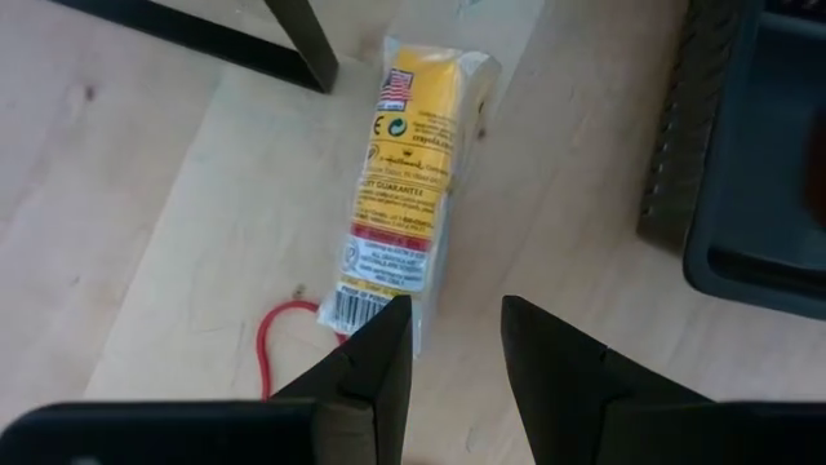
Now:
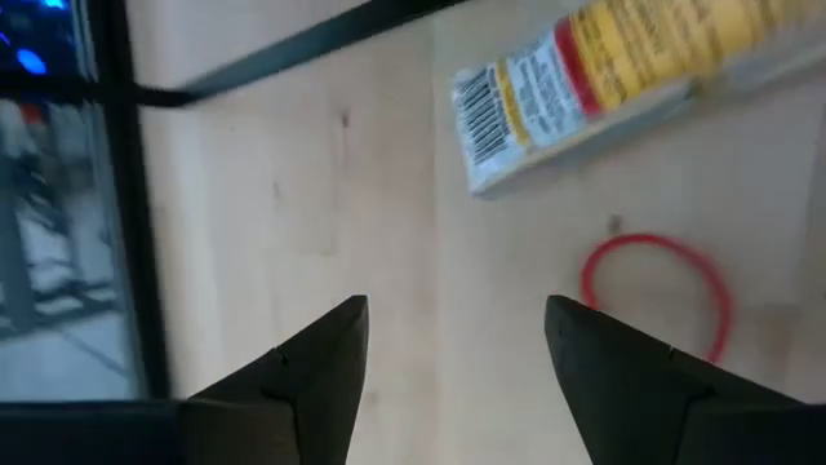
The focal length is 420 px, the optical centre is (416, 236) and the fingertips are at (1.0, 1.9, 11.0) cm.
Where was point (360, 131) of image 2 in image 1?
[104, 113]
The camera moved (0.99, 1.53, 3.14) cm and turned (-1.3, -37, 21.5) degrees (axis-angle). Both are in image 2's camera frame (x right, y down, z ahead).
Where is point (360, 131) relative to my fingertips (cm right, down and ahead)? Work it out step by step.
Match in image 1: (104, 113)
Lens distortion: small
Without the rotation = (104, 113) rotated by (1.3, 37, -21.5) degrees = (395, 183)
Parallax in y = 183 - 131 = 52 px
Pixels from centre = 183 - 236 = -53 px
Depth = (focal length * move down - pixels from centre * move ahead) / parallax = (420 * 1.53 - (-53) * 3.14) / 52 = (642.6 - (-166.42)) / 52 = 809.02 / 52 = 15.6 cm
Right of the camera = (x - centre x) * depth / focal length = (360 - 416) * 15.6 / 420 = -2.1 cm
Down from the camera = (y - centre y) * depth / focal length = (131 - 236) * 15.6 / 420 = -3.9 cm
From the fingertips = (right, down, depth) - fingertips = (-2.1, -3.9, 15.6) - (1.0, 1.9, 11.0) = (-3.1, -5.8, 4.6) cm
Between the fingers? no
